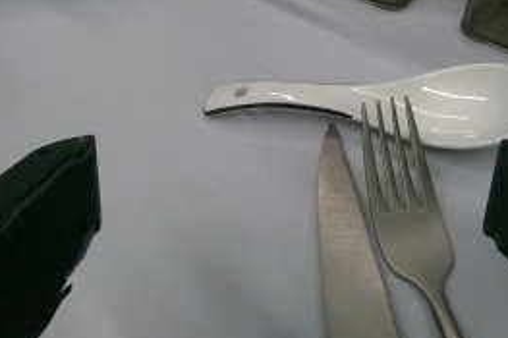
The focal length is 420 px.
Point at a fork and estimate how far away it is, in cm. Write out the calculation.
Position in the image: (406, 217)
Edges: (377, 238), (442, 219)
Size in the image = √((442 − 377)² + (238 − 219)²) = 68 px
Real size ≈ 2.3 cm
Distance from the camera = focal length × real size ÷ size in the image = 420 × 2.3 ÷ 68 = 14.2 cm
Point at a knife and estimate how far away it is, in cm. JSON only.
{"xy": [358, 321], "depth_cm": 12.7}
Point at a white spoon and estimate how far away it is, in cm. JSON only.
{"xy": [478, 103], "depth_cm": 16.4}
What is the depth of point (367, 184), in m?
0.156
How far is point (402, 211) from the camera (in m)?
0.148
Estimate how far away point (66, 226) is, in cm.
7.2
